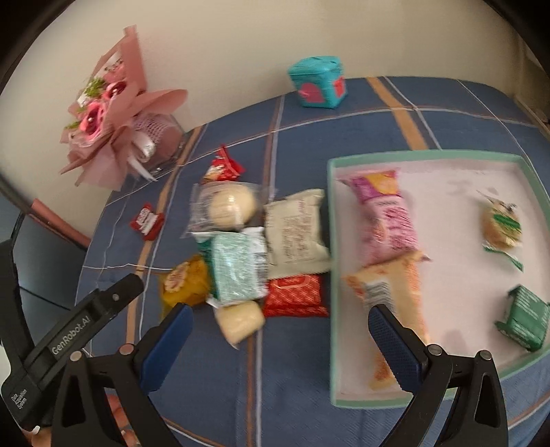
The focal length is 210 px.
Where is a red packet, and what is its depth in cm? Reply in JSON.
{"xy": [295, 295], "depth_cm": 18.4}
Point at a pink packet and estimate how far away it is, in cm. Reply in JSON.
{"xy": [388, 235], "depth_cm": 14.8}
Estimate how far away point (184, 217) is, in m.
0.309
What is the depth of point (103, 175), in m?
0.292
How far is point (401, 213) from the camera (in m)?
0.149
